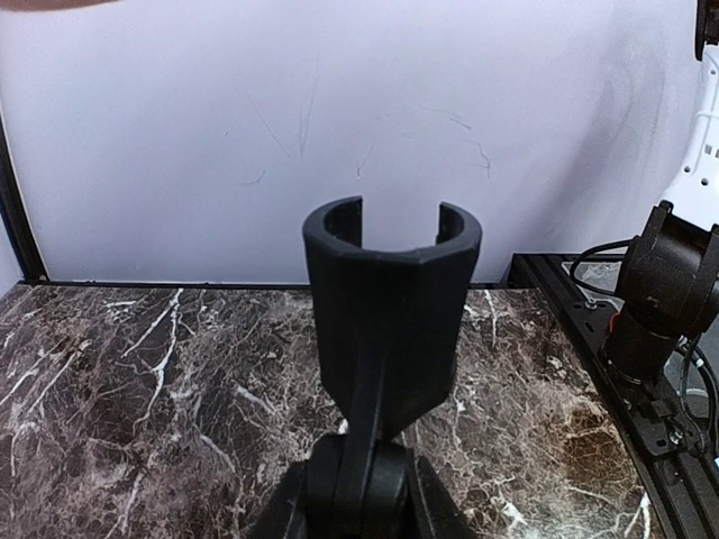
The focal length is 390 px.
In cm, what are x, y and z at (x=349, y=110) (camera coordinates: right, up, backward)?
(0.0, 16.9, -38.4)

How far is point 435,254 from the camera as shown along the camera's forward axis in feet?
0.222

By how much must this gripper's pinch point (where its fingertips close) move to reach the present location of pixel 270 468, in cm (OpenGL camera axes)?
(-5.6, -7.9, -14.0)

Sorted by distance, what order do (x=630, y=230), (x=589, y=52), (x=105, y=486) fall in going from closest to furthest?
(x=105, y=486) < (x=589, y=52) < (x=630, y=230)

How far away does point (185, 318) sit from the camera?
1.206ft

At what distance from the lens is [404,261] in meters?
0.066

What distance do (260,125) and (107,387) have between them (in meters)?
0.305

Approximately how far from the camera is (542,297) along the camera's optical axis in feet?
1.297

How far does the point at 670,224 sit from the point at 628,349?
0.370ft

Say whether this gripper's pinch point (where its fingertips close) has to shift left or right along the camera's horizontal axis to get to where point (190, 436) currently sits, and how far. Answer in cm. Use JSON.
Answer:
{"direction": "left", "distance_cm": 12.0}

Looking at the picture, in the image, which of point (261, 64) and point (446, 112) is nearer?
point (261, 64)

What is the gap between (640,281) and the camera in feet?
0.725

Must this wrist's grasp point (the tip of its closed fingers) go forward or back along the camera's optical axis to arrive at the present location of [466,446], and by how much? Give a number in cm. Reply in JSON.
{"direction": "forward", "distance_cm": 15.3}

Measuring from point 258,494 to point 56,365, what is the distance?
250 mm

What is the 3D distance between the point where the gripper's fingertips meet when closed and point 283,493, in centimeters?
2.7

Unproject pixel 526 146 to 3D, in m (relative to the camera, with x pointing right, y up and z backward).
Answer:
(0.205, 0.145, -0.402)

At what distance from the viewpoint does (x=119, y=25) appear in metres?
0.320

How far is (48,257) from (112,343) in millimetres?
297

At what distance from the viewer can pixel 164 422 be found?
0.258 meters

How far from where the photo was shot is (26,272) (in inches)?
18.10

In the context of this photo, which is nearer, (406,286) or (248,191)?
(406,286)

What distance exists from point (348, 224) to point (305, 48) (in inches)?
13.18

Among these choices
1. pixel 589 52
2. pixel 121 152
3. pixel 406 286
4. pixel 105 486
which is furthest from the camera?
pixel 121 152

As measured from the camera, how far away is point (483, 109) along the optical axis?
0.381 meters

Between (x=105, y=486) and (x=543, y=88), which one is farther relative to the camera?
(x=543, y=88)

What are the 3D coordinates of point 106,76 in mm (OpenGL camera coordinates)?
(-287, 228, -351)

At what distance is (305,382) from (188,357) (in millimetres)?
111
